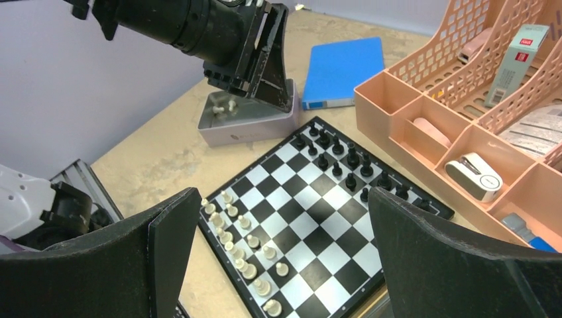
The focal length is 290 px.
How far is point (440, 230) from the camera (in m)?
0.088
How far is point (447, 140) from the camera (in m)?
0.404
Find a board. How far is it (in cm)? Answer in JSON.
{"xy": [307, 213], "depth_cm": 42.0}
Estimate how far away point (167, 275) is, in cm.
10.9
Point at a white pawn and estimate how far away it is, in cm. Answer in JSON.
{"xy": [270, 306], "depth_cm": 34.6}
